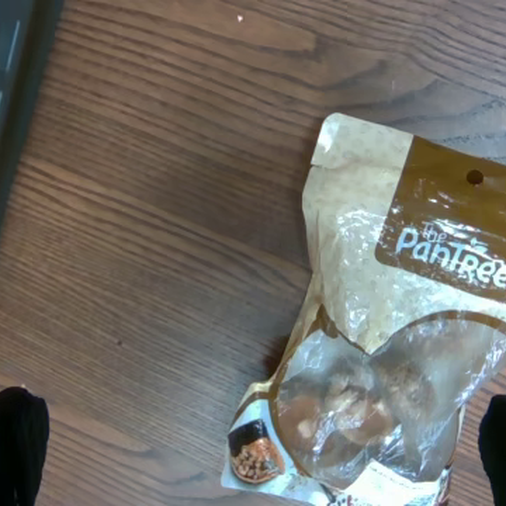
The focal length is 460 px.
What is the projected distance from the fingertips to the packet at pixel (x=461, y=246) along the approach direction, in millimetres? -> ~121 millimetres
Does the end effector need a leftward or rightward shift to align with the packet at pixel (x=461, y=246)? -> right
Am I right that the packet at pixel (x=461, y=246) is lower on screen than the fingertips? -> no
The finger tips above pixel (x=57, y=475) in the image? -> yes
